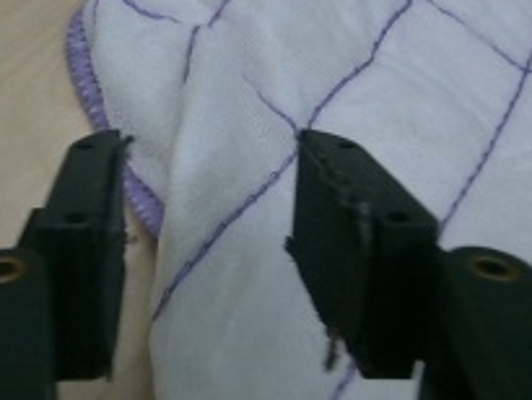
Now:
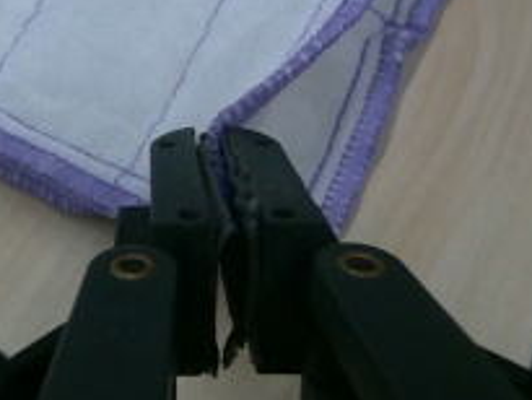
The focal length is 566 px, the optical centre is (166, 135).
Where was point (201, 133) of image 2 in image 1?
moved
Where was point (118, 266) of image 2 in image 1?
on the gripper
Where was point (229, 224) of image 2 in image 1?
on the gripper
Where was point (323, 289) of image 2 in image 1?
on the gripper
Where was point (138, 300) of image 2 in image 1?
on the gripper
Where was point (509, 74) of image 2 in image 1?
out of view
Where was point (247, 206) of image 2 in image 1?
on the gripper
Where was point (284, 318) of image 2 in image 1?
on the gripper
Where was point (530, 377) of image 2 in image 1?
on the gripper
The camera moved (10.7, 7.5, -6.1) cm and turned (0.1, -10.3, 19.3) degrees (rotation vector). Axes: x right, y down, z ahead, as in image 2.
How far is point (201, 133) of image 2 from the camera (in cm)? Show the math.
Match in image 1: it moved, so can't triangulate
Depth ~ 11.3 cm
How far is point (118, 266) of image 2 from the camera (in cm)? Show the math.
Match in image 1: it moves with the camera, so can't triangulate
Depth ~ 7.1 cm
